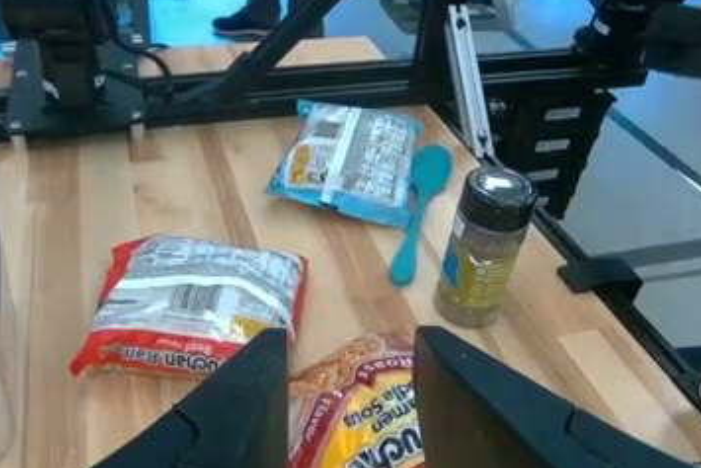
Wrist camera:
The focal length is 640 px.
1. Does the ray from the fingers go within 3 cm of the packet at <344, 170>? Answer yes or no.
No.
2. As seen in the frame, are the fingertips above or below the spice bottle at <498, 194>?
Below.
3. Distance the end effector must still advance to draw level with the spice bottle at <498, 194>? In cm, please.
27.2 cm.
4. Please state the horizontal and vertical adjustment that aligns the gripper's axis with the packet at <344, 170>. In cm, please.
Right: 2.2 cm, down: 6.9 cm.
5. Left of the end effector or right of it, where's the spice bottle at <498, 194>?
Right.
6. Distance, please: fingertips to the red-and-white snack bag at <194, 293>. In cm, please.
29.1 cm.
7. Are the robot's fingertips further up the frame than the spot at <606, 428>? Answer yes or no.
Yes.
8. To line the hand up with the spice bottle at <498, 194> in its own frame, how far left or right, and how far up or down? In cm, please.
Right: 10.6 cm, down: 5.0 cm.
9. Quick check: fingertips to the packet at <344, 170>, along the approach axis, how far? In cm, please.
40.9 cm.
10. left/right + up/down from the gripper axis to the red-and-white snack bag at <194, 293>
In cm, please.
Left: 7.7 cm, down: 10.9 cm.
